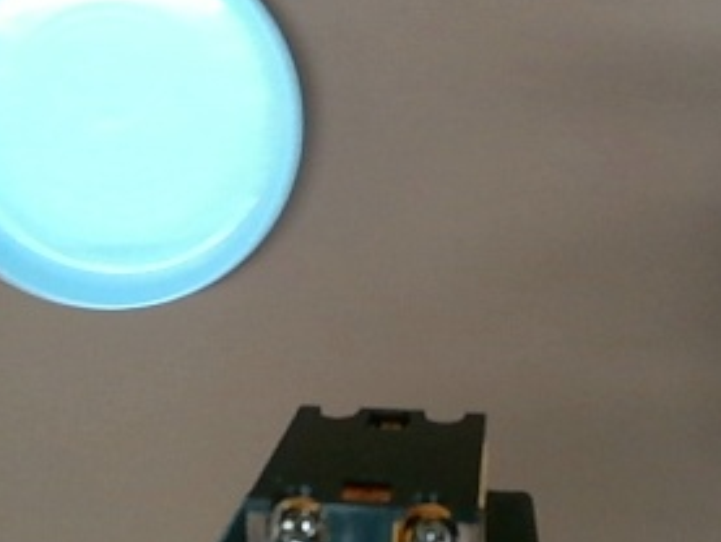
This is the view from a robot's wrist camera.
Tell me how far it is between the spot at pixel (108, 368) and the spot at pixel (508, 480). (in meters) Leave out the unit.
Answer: 0.219
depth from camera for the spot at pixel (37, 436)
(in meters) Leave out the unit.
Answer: 0.551
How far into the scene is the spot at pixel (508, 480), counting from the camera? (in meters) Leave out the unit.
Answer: 0.545
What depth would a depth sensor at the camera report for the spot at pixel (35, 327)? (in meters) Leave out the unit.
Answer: 0.536
